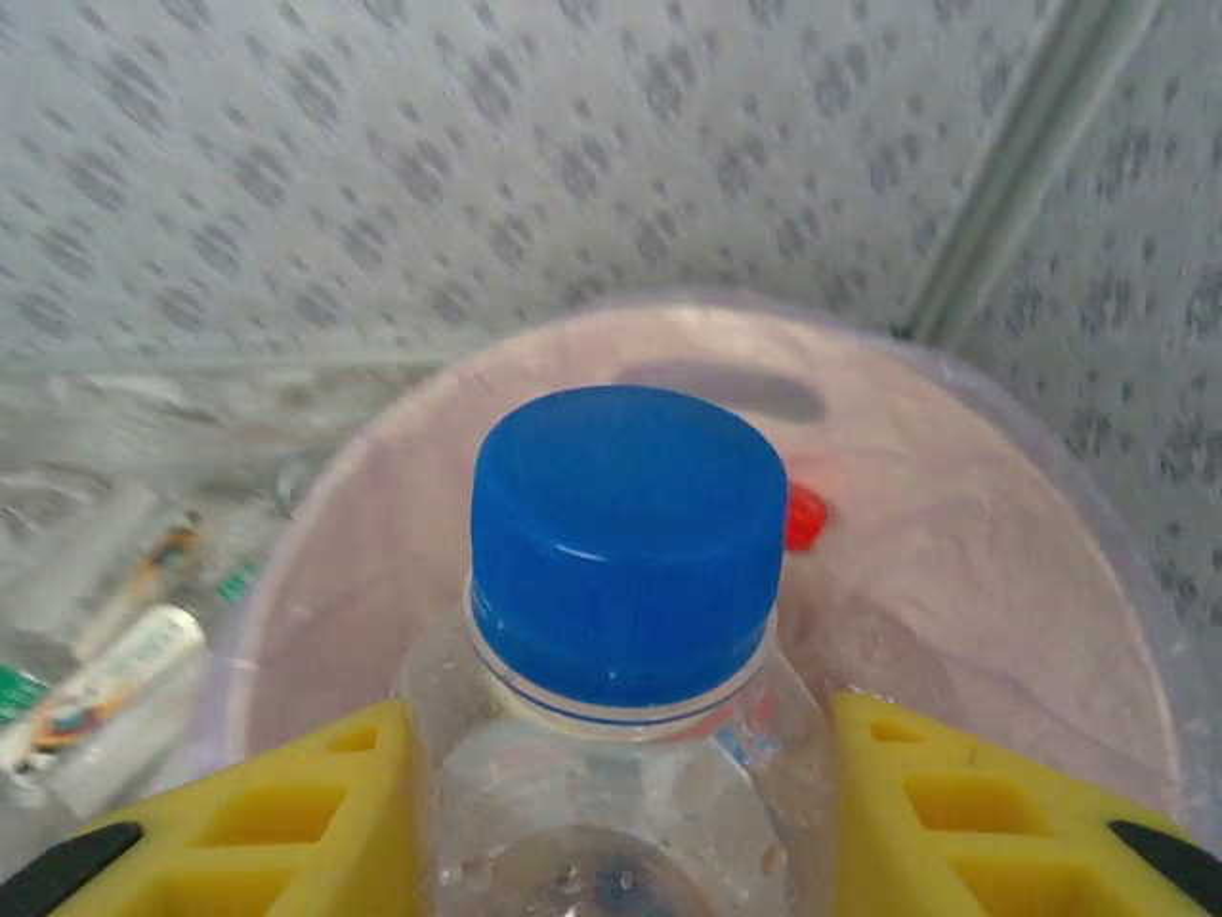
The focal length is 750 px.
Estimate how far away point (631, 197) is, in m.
0.567
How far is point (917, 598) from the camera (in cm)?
32.2
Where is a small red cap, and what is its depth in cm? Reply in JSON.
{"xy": [806, 512], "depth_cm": 33.2}
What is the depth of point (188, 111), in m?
0.490
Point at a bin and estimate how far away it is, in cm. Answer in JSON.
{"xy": [1070, 516], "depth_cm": 24.4}
